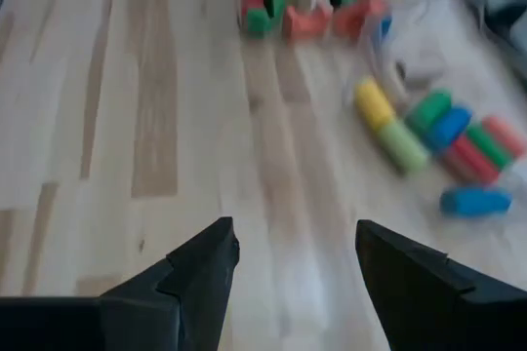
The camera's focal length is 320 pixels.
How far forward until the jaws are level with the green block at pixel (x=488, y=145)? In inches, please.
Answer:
In the gripper's forward direction, the gap from the tips to the green block at pixel (x=488, y=145) measures 10.2 in.
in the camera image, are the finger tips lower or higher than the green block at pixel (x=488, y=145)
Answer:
In the camera image, the finger tips appear lower than the green block at pixel (x=488, y=145).
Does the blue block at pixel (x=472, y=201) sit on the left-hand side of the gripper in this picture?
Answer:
no
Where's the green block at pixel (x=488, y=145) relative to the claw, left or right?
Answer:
From the hand's current position, the green block at pixel (x=488, y=145) is to the right.
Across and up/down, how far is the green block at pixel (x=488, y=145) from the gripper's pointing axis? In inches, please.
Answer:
Aligning the claw with the green block at pixel (x=488, y=145) in the end effector's frame takes 9.5 in to the right and 1.5 in down.
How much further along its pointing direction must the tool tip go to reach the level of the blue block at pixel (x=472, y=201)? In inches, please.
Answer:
The blue block at pixel (x=472, y=201) lies ahead of the gripper tips, along the gripper axis, by 8.0 in.
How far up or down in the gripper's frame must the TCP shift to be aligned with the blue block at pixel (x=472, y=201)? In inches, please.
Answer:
For the arm to point straight at the blue block at pixel (x=472, y=201), its up/down shift in the tool frame is 3.3 in down.
